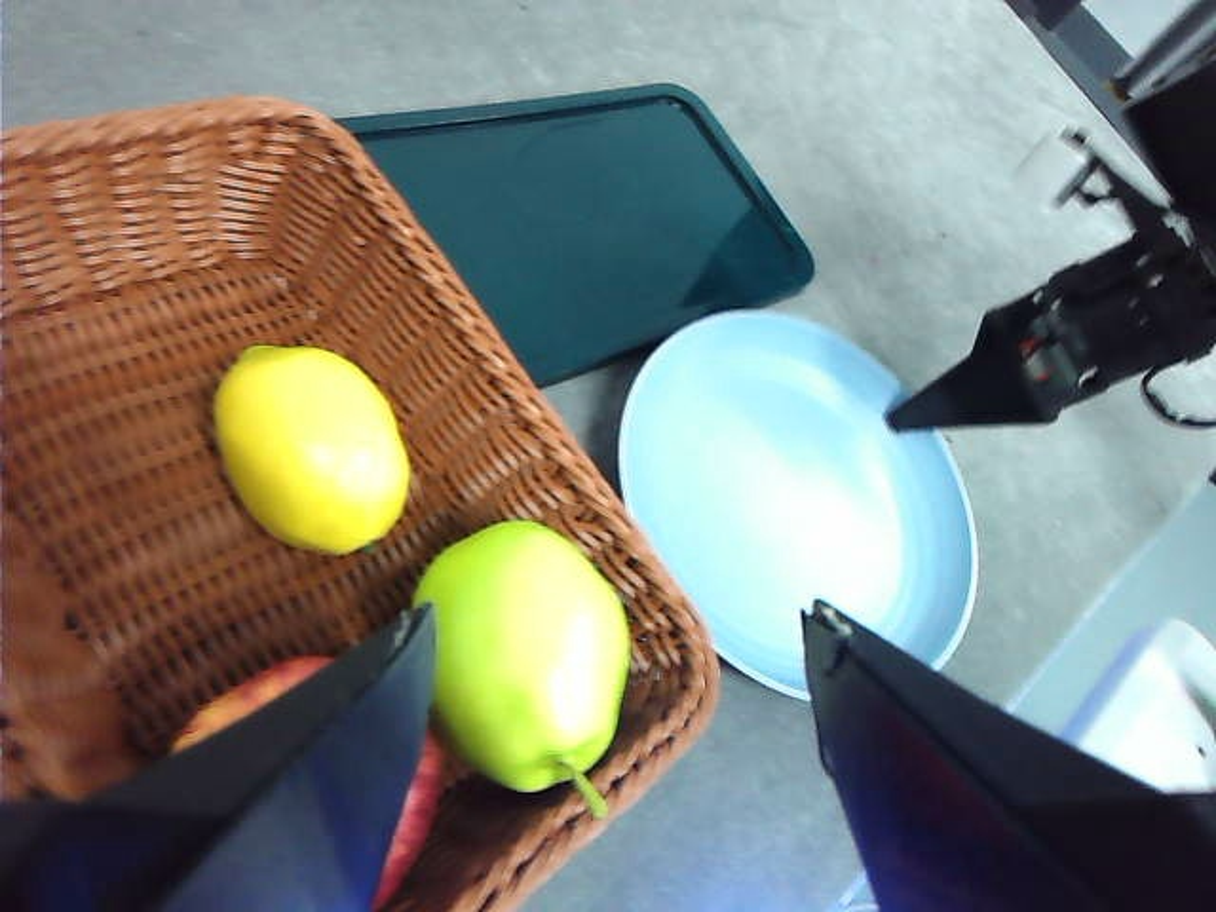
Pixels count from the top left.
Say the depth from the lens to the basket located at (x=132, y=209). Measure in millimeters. Looks like 325 millimeters.
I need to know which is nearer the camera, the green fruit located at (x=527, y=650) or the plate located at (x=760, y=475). The closer one is the green fruit.
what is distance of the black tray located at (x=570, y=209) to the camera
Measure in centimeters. Roughly 47 centimeters.
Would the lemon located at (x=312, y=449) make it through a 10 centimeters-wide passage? Yep
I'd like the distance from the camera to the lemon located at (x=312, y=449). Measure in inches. Depth: 11 inches.
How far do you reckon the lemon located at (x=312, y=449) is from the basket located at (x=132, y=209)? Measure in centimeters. ~13 centimeters
